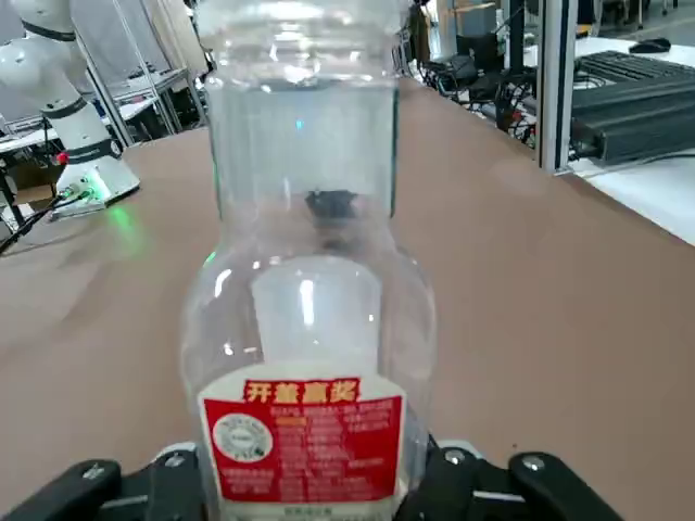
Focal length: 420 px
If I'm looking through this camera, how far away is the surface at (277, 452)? 100 mm.
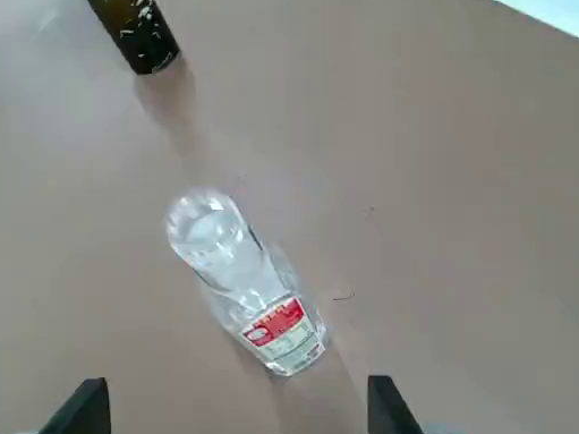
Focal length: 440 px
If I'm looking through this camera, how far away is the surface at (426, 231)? 411 mm.
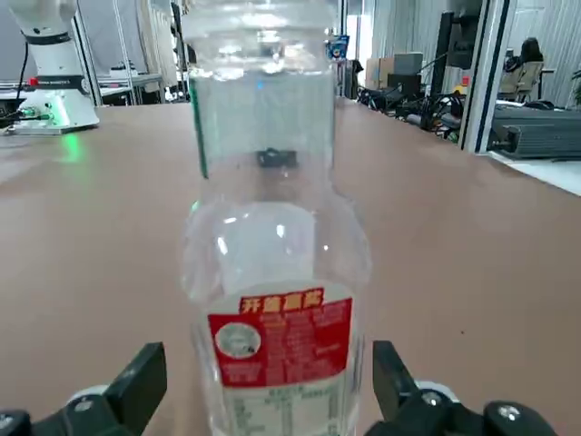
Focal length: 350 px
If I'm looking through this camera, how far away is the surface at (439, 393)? 111 mm.
